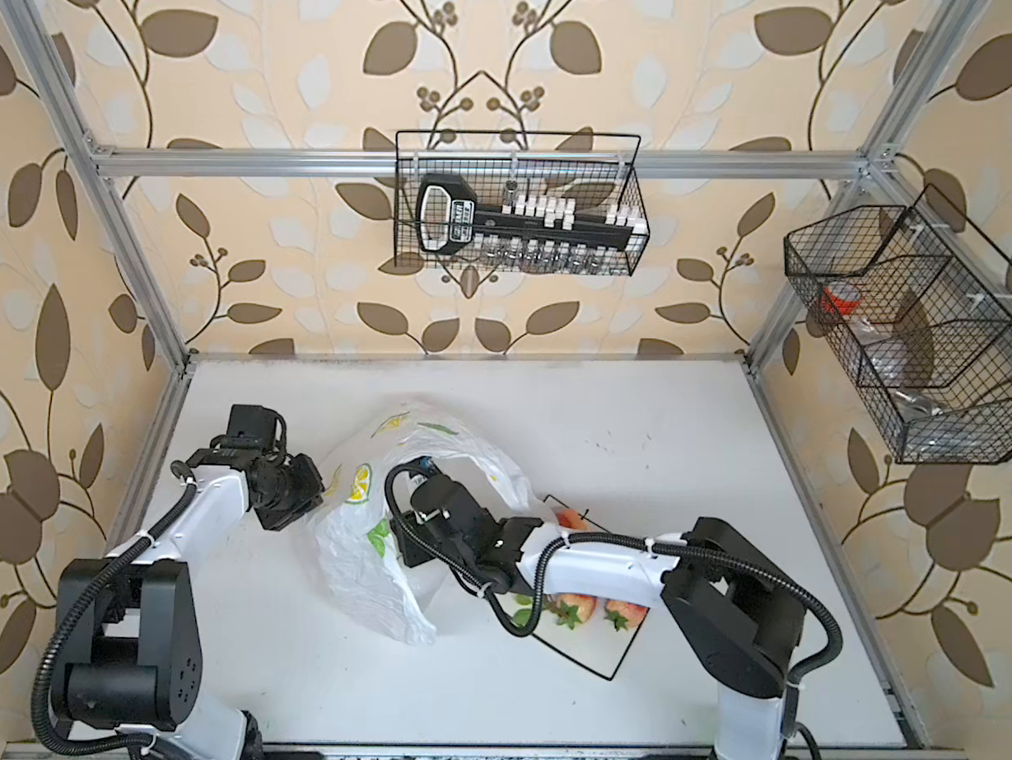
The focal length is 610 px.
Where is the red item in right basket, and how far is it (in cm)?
(841, 297), 89.5 cm
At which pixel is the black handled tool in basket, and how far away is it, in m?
(450, 219), 0.862 m
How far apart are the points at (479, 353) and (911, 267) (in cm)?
70.5
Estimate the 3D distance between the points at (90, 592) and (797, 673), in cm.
57.3
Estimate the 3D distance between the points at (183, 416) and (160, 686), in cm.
78.0
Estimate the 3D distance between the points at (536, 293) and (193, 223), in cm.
62.5
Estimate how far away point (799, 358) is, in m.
1.155
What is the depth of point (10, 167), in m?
0.800
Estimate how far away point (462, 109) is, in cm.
89.1
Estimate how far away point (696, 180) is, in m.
0.973
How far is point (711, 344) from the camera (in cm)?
124.8
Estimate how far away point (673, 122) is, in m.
0.901
